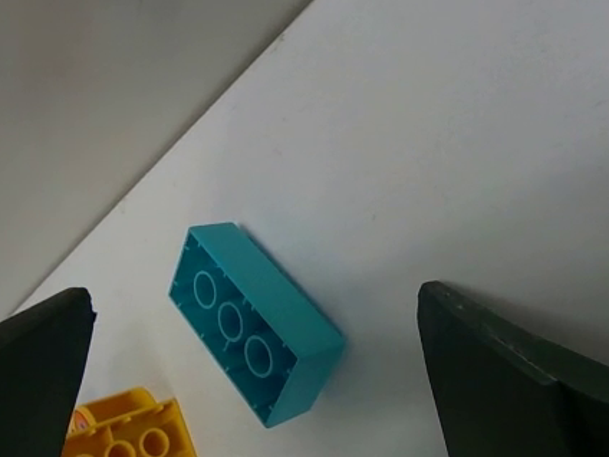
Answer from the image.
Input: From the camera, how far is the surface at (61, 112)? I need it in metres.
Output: 0.190 metres
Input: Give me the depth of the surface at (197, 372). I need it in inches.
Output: 9.6 inches
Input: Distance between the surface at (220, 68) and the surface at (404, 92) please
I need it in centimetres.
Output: 7.4 centimetres
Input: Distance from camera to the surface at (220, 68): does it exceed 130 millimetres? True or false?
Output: True
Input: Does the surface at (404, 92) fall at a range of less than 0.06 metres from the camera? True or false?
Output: False
